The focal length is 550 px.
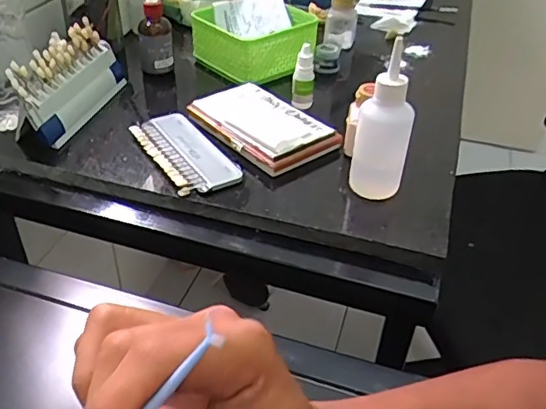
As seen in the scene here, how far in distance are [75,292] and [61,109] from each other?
0.681ft

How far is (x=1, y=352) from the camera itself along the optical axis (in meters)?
0.50

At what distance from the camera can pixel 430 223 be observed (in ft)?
1.68

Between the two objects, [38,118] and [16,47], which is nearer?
[38,118]

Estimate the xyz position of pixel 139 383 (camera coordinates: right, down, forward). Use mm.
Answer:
(-48, 65, 197)

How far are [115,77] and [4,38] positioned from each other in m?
0.14

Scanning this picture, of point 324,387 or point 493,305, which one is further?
point 493,305

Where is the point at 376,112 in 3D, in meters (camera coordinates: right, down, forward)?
(0.088, -0.079, 0.475)

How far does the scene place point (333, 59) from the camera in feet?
2.46

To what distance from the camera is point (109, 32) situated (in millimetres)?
799

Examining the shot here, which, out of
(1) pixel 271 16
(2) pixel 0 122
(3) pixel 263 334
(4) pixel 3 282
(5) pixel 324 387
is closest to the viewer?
(3) pixel 263 334

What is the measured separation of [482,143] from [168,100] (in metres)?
1.69

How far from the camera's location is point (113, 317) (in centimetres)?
24.7

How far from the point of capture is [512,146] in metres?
2.15

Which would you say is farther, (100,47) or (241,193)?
(100,47)

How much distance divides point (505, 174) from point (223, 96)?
2.588 ft

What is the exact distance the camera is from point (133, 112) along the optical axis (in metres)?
0.88

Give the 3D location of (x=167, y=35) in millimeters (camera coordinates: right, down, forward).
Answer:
(-136, -218, 698)

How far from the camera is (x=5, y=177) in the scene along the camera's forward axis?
1.855ft

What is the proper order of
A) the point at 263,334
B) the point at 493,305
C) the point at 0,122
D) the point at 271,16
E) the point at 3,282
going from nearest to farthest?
the point at 263,334, the point at 3,282, the point at 0,122, the point at 271,16, the point at 493,305

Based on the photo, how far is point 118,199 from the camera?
545 millimetres

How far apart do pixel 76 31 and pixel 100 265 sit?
364 mm

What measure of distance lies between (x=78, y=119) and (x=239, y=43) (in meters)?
0.22
